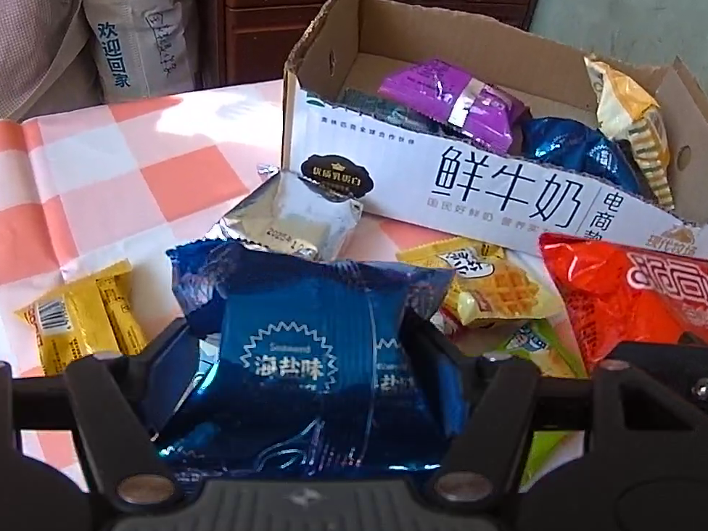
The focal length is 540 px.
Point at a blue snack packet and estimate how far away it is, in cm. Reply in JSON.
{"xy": [309, 388], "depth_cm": 10.3}
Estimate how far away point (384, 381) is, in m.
0.105
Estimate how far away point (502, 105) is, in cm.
32.0
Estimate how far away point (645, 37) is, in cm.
51.4
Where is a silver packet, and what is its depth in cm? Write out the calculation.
Position in the image: (289, 215)
Edges: (239, 202), (355, 227)
Apparent size = √((355 − 239)² + (227 − 202)²) = 119 px
Actual size ≈ 6.4 cm
Distance from the camera = focal length × actual size ÷ apparent size = 540 × 6.4 ÷ 119 = 29.0 cm
